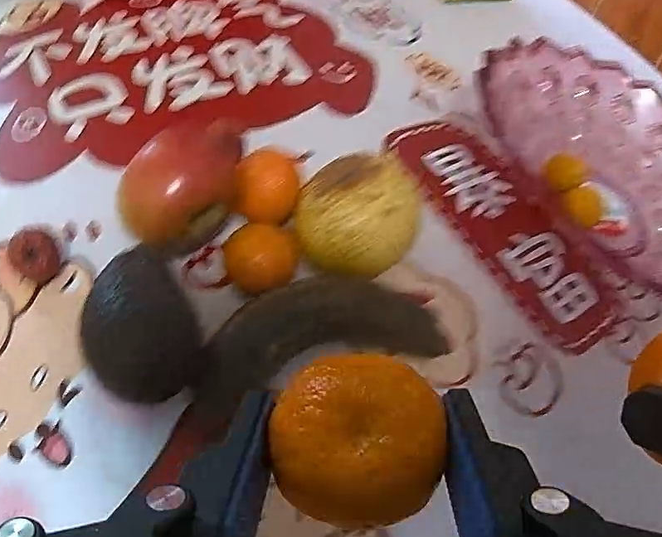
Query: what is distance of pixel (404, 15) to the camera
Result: Pixel (404, 15) has a depth from the camera of 495 mm.
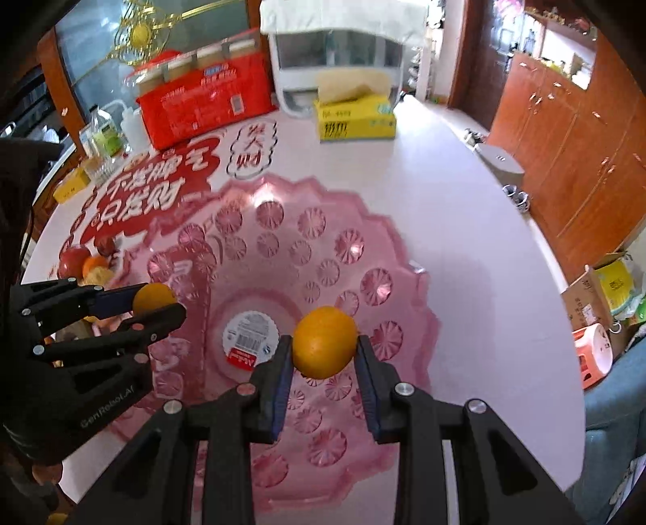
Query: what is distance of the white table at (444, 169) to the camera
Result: The white table at (444, 169) has a depth from the camera of 328 mm.
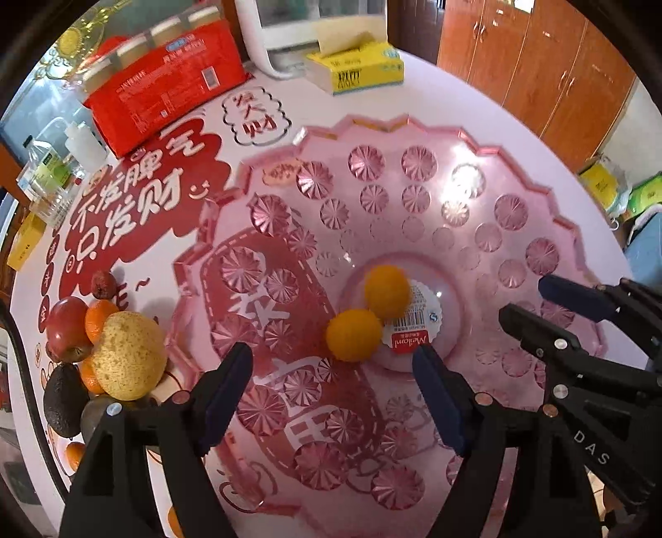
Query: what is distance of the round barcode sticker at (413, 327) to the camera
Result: The round barcode sticker at (413, 327) has a depth from the camera of 168 mm.
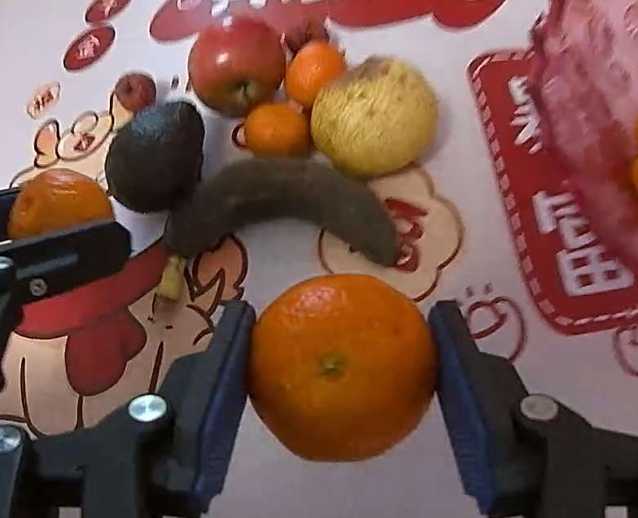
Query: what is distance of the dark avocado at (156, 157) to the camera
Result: The dark avocado at (156, 157) has a depth from the camera of 263 mm.
